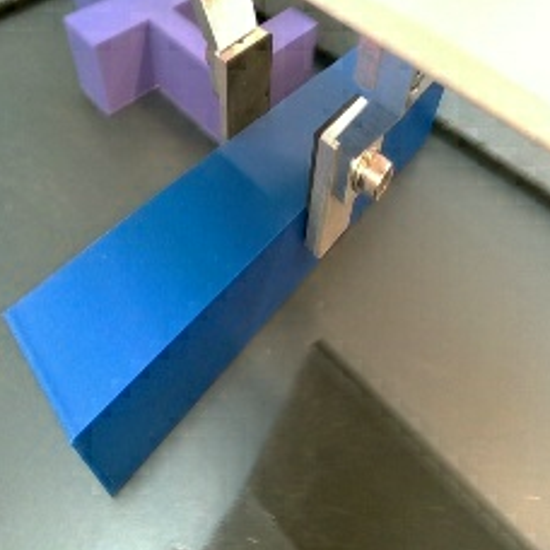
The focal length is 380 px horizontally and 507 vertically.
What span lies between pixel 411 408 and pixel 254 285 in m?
0.07

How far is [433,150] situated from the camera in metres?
0.21

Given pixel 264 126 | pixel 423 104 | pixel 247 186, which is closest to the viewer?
pixel 247 186

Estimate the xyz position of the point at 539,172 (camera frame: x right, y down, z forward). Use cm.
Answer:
(13.0, -3.8, 19.0)

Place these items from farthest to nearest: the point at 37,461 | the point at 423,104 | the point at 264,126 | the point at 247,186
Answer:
1. the point at 423,104
2. the point at 264,126
3. the point at 247,186
4. the point at 37,461

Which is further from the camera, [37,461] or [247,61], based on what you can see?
[247,61]

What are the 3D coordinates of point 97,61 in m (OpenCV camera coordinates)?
(-0.090, -0.081, 0.185)

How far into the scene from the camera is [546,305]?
0.17 m

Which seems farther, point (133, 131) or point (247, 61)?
point (133, 131)

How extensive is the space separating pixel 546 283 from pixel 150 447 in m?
0.17

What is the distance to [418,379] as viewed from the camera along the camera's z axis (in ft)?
0.47

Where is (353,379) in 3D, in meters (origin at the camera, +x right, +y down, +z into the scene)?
(0.029, 0.029, 0.141)

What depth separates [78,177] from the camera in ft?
0.58

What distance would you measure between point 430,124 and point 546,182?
0.193 feet

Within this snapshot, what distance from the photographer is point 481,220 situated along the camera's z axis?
0.19 meters

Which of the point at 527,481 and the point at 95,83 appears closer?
the point at 527,481

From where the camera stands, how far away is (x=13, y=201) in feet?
0.55

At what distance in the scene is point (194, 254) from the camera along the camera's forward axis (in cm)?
12.9

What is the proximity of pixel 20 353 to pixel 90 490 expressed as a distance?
50 millimetres

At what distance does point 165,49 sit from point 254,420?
0.15 meters

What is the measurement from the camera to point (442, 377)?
145mm

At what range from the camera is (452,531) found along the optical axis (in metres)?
0.10

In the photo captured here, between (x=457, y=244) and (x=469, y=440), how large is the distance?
2.80 inches
